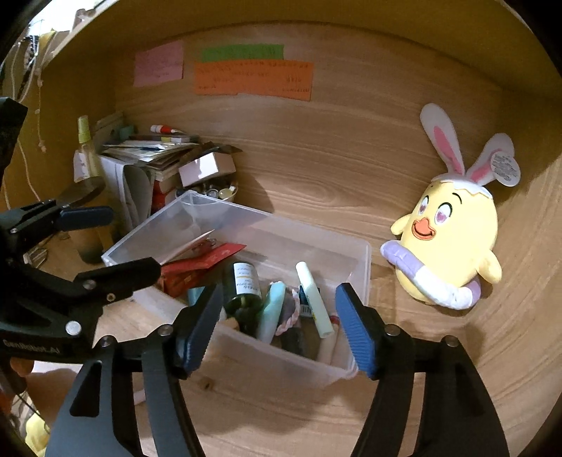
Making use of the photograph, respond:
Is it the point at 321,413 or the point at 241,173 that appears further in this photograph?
the point at 241,173

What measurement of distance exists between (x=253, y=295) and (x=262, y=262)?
0.10 meters

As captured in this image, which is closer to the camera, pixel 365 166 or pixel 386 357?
pixel 386 357

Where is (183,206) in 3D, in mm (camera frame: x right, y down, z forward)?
(-133, -39, 285)

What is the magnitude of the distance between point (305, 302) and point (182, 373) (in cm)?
19.5

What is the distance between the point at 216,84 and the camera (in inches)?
11.74

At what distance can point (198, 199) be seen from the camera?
294 mm

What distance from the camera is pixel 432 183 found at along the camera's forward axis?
0.24m

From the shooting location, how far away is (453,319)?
227 millimetres

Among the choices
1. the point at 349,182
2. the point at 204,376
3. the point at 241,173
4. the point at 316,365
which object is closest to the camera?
the point at 316,365

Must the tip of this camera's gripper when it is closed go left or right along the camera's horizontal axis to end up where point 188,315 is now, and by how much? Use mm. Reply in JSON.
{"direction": "left", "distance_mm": 40}

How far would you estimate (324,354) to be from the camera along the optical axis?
0.19 metres

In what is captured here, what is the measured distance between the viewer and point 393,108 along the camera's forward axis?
0.810 feet

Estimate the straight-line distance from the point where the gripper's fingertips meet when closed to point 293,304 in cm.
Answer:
9.9

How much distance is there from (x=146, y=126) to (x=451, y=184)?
559 millimetres

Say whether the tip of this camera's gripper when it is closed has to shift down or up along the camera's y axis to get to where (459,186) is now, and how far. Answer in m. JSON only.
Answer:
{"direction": "up", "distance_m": 0.094}

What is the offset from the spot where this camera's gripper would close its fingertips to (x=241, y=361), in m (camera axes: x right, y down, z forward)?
(-0.036, 0.089, 0.056)

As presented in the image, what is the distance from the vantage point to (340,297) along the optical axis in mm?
109

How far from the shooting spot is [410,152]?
274 mm

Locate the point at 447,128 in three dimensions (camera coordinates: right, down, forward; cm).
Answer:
(23.7, -14.6, 20.4)

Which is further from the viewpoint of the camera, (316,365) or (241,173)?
(241,173)

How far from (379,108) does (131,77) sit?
0.51 meters

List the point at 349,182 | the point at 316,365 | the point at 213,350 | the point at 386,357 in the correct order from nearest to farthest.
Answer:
the point at 386,357 < the point at 316,365 < the point at 213,350 < the point at 349,182

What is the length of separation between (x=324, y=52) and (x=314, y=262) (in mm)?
307

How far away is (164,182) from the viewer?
32.0 cm

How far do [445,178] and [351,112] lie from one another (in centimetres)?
16.5

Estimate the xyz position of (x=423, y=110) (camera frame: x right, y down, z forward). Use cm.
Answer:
(21.3, -17.9, 22.5)
